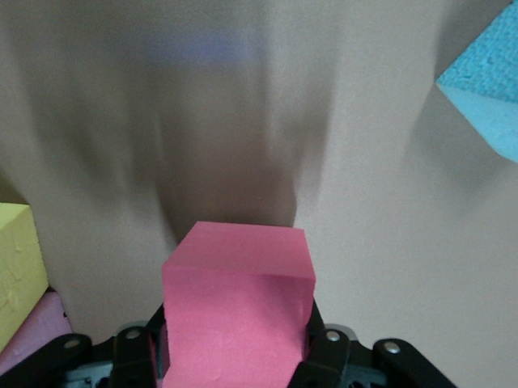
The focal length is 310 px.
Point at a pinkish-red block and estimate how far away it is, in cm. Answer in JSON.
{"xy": [238, 282], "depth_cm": 11.8}
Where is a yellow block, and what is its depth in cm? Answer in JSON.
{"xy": [24, 283], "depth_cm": 17.2}
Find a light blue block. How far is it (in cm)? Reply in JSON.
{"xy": [479, 84], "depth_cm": 12.9}
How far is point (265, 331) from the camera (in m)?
0.122
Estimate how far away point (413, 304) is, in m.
0.224
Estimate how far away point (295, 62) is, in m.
0.146
